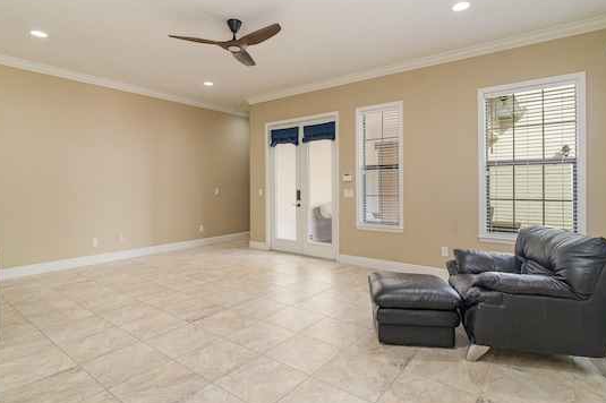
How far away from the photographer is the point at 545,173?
13.1 ft

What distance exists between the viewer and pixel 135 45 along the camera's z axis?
4.09 meters

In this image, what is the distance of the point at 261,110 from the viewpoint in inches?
262

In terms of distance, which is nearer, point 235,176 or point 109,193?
point 109,193

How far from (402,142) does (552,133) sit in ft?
5.67

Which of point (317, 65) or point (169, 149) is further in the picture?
point (169, 149)

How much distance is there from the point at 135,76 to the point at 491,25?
5.02 meters

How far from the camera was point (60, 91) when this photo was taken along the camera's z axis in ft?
16.4

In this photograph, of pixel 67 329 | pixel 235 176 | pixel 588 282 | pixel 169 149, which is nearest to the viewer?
pixel 588 282

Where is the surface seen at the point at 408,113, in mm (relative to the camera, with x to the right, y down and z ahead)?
(1511, -1269, 4848)

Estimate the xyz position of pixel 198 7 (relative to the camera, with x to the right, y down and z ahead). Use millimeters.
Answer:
(-1025, -1911, 3216)

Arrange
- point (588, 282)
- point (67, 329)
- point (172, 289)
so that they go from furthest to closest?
point (172, 289) > point (67, 329) > point (588, 282)

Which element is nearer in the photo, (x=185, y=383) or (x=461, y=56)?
(x=185, y=383)

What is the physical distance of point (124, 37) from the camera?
3.86m

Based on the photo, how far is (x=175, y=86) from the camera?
19.4 feet

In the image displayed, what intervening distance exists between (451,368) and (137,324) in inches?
106

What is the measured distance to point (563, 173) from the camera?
389 cm

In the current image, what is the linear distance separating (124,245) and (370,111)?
15.6 feet

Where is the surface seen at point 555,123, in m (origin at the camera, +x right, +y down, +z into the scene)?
(2.89, -0.90, 3.91)

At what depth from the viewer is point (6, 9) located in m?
3.21

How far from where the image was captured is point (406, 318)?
2.72m

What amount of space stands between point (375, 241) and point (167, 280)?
3081 millimetres

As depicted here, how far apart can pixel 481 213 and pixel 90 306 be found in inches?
186
